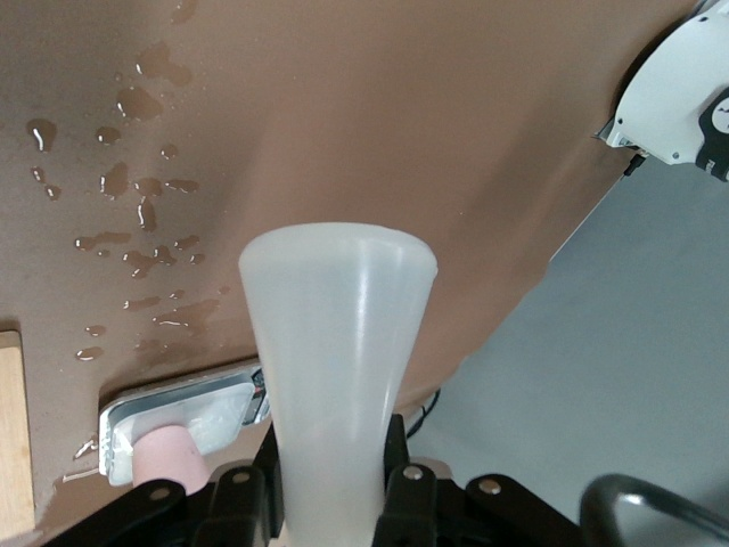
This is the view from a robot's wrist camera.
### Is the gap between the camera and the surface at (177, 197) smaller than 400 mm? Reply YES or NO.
YES

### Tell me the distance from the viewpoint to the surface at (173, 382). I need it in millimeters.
449 mm, roughly.

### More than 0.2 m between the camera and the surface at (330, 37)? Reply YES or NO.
YES

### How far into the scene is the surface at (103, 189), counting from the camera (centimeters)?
Somewhere near 28.0 cm.

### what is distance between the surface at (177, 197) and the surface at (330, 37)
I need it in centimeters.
~15.3 cm

